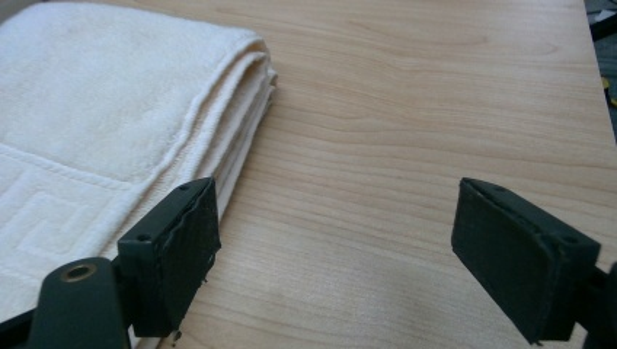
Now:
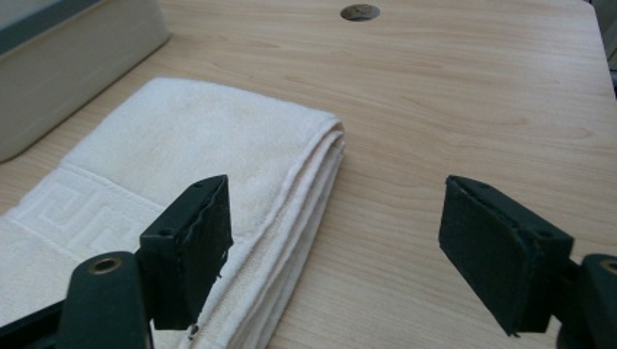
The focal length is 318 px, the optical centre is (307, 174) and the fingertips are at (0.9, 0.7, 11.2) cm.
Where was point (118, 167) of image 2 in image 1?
out of view
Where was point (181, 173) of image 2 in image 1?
[56, 111]
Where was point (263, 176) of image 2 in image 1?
[163, 109]
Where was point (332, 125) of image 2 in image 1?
[249, 44]
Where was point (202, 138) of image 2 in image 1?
[88, 69]
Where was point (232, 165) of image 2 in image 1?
[123, 98]
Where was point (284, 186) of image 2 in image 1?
[187, 119]
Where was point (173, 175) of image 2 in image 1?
[48, 114]
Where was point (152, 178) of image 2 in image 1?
[20, 119]
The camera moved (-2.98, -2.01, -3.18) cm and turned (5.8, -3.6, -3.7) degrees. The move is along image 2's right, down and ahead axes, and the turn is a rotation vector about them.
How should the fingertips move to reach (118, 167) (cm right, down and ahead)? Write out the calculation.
Same point in image 1: out of view, so can't triangulate
Depth by eye ≈ 18.9 cm
Right of the camera ≈ -11.4 cm
Down from the camera ≈ -0.4 cm
From the fingertips = (right, down, depth) - fingertips = (-11.4, -0.4, 18.9) - (0.9, 0.7, 11.2) = (-12.3, -1.1, 7.7) cm
Between the fingers? no
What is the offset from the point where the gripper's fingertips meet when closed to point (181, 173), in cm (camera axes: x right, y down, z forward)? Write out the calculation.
Same point in image 1: (56, 111)
Lens distortion: small
Without the rotation = (56, 111) rotated by (-5.8, 3.6, 3.7) degrees = (94, 132)
Shift in x = 94 - 181 = -87 px
Pixels from centre = 94 - 307 = -213 px
Depth = (focal length × move right - pixels from centre × move ahead) / shift = (318 × (-2.98) - (-213) × (-3.18)) / (-87) = (-947.64 - 677.34) / (-87) = -1624.98 / (-87) = 18.7 cm
Right of the camera = (x - centre x) × depth / focal length = (181 - 307) × 18.7 / 318 = -7.4 cm
Down from the camera = (y - centre y) × depth / focal length = (173 - 174) × 18.7 / 318 = -0.1 cm
From the fingertips = (right, down, depth) - fingertips = (-7.4, -0.1, 18.7) - (0.9, 0.7, 11.2) = (-8.3, -0.8, 7.5) cm
Between the fingers? no
